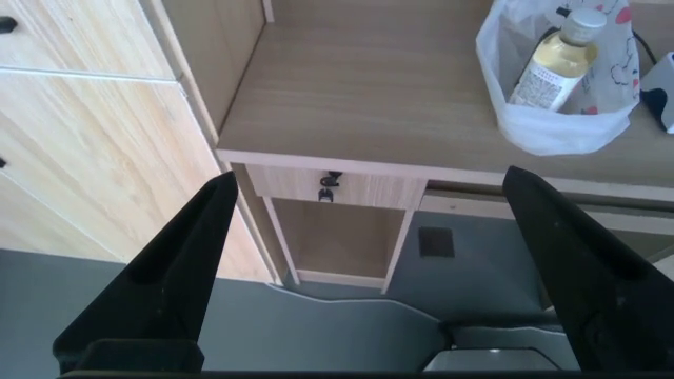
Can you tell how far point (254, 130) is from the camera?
51.8 centimetres
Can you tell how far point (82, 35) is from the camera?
37.3 centimetres
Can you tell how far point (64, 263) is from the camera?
117.3 centimetres
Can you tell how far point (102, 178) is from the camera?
62.2 centimetres
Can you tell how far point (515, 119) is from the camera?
46.6 centimetres
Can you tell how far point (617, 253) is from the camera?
8.7 centimetres
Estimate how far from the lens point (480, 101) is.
54.9 centimetres
